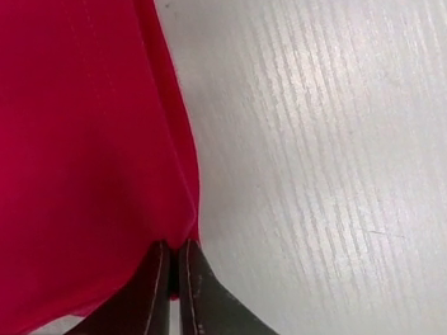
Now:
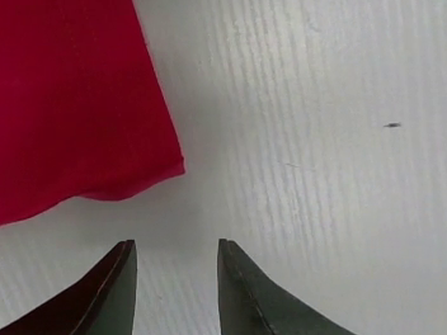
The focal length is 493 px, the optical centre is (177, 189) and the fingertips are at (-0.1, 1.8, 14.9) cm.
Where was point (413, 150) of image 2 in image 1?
out of view
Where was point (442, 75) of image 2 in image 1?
out of view
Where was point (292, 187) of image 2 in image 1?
[379, 256]
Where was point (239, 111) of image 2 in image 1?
[314, 176]
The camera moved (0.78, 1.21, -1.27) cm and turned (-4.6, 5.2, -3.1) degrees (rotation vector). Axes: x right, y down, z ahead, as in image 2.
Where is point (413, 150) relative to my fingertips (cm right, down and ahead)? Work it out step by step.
Match in image 1: out of view, so can't triangulate
Estimated depth ~ 16.9 cm
Right of the camera = (x - centre x) * depth / focal length = (413 - 177) * 16.9 / 493 = 8.1 cm
Down from the camera = (y - centre y) * depth / focal length = (150 - 189) * 16.9 / 493 = -1.3 cm
Offset = (right, down, depth) - fingertips = (8.1, -1.3, 16.9) - (-0.1, 1.8, 14.9) = (8.2, -3.1, 2.0) cm
Between the fingers? no
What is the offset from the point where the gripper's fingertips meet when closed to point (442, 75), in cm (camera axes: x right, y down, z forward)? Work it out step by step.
Match in image 1: out of view, so can't triangulate
Estimated depth ~ 16.2 cm
Right of the camera = (x - centre x) * depth / focal length = (442 - 177) * 16.2 / 493 = 8.7 cm
Down from the camera = (y - centre y) * depth / focal length = (75 - 189) * 16.2 / 493 = -3.7 cm
Offset = (right, down, depth) - fingertips = (8.7, -3.7, 16.2) - (-0.1, 1.8, 14.9) = (8.8, -5.5, 1.3) cm
Between the fingers? no
